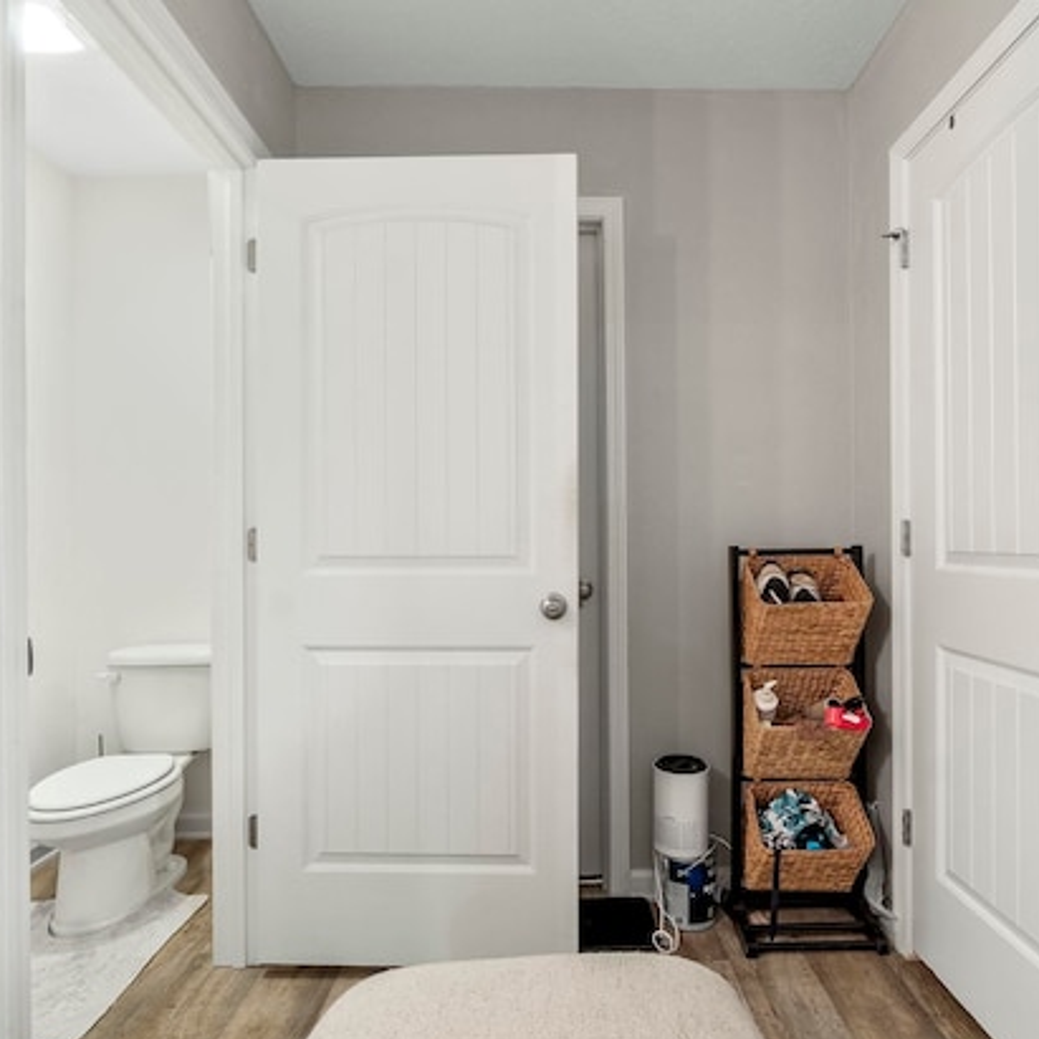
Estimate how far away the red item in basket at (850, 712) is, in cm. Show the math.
Edges: (822, 718), (871, 718)
True size ≈ 13.0 cm
Apparent size = 871 - 822 = 49 px
Focal length ≈ 790 px
Distance = focal length × true size / apparent size = 790 × 13.0 / 49 = 209.6 cm
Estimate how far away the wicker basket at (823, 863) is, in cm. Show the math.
Edges: (742, 838), (875, 838)
True size ≈ 35.1 cm
Apparent size = 875 - 742 = 133 px
Distance = focal length × true size / apparent size = 790 × 35.1 / 133 = 208.5 cm
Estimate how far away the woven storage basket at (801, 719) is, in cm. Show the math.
Edges: (740, 724), (871, 724)
True size ≈ 35.4 cm
Apparent size = 871 - 740 = 131 px
Distance = focal length × true size / apparent size = 790 × 35.4 / 131 = 213.5 cm
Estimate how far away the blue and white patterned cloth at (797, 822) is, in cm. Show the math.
Edges: (758, 821), (836, 821)
True size ≈ 20.9 cm
Apparent size = 836 - 758 = 78 px
Distance = focal length × true size / apparent size = 790 × 20.9 / 78 = 211.7 cm
